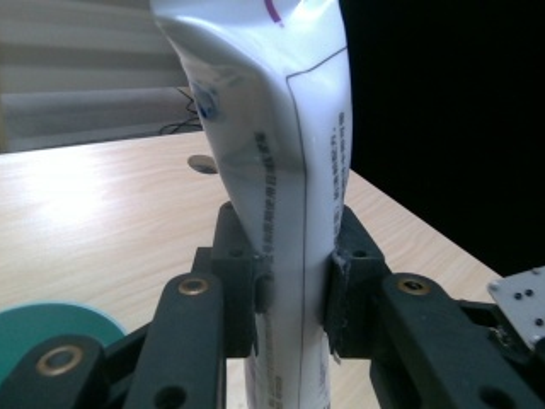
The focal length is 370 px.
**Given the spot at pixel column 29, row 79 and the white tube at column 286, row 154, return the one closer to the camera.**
Pretty sure it's the white tube at column 286, row 154.

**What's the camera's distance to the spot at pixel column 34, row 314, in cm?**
Estimated at 17.1 centimeters.

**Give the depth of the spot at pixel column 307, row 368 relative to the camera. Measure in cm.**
Close to 9.5 centimeters.

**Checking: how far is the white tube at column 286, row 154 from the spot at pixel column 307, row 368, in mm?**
roughly 57 millimeters

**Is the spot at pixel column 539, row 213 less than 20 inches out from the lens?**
no

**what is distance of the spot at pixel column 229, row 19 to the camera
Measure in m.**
Its depth is about 0.063 meters.

